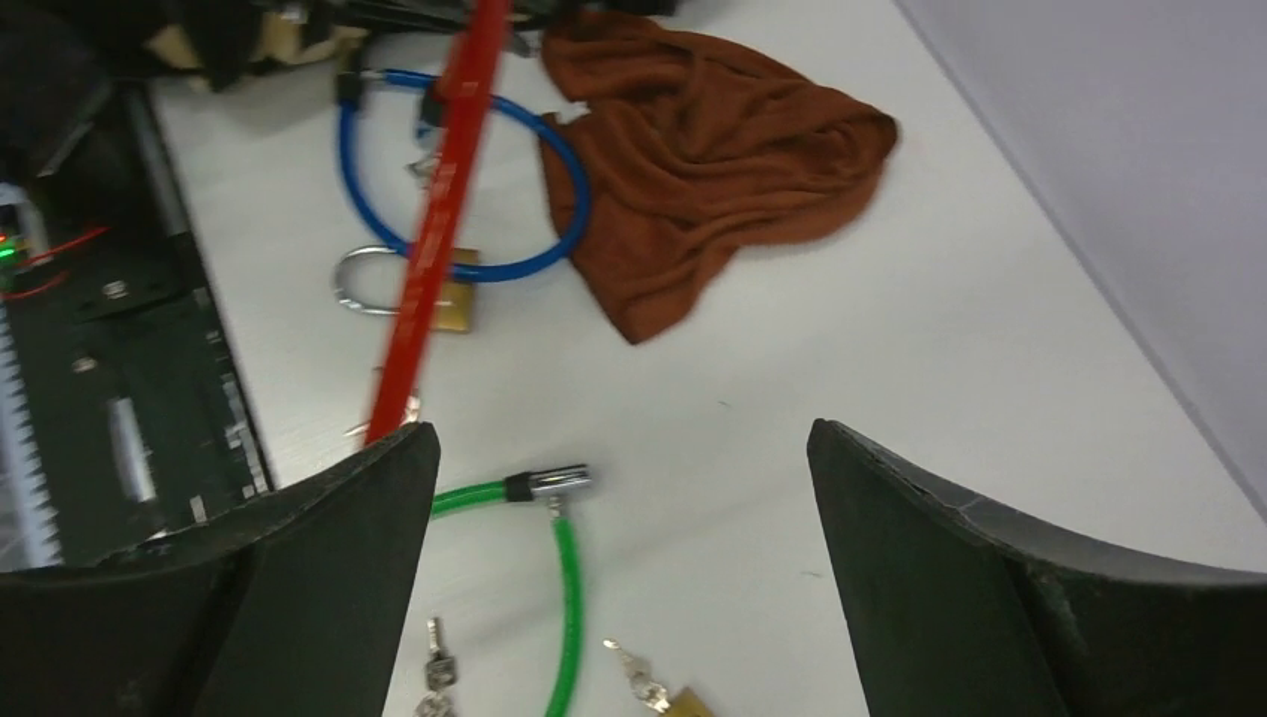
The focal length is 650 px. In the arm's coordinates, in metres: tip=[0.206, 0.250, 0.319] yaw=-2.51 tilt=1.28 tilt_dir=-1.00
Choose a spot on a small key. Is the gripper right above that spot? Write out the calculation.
Small key: pixel (640, 675)
Spot straight below the gripper: (542, 556)
Offset right in the image ≈ 0.066 m
Offset up in the image ≈ -0.073 m
Image right, in the arm's axes = (cos(yaw), sin(yaw)) = (cos(-2.51), sin(-2.51)) = (-0.807, -0.590)
Image up, in the arm's axes = (-sin(yaw), cos(yaw)) = (0.590, -0.807)
Move = offset right × image right + offset up × image up = 0.066 × (-0.807, -0.590) + (-0.073) × (0.590, -0.807) = (-0.096, 0.020) m
Goal = tip + move = (0.206, 0.250) + (-0.096, 0.020) = (0.110, 0.270) m
Distance to move = √((-0.096)² + 0.020²) = 0.098 m
Lined up (within 0.02 m)? 0.098 ≥ 0.02, so no
